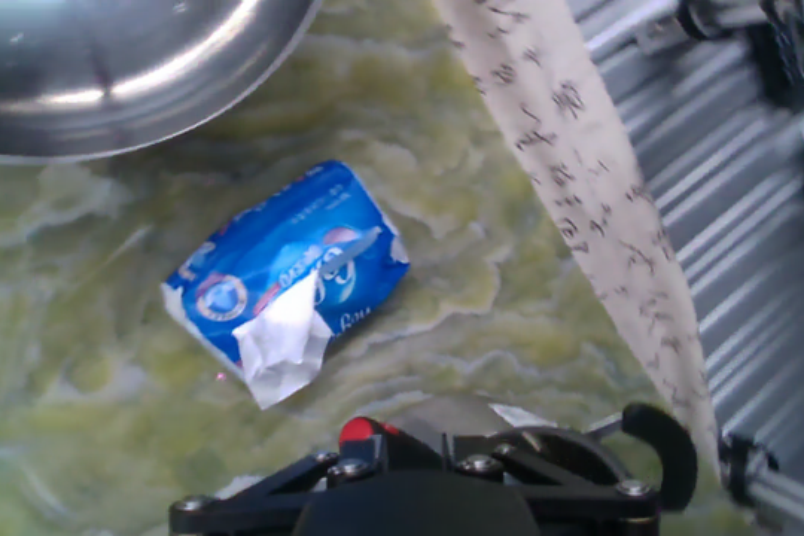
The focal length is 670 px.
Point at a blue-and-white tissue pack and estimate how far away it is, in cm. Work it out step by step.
Location: (301, 265)
Edge pixels: (215, 353), (373, 200)
Size in the image = sqrt((373 - 215)^2 + (353 - 200)^2) = 220 px
Real size: about 14.2 cm
Depth = focal length * real size / size in the image = 670 * 14.2 / 220 = 43.2 cm
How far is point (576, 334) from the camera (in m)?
0.59
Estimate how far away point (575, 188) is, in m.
0.55
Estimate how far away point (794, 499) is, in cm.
61.5
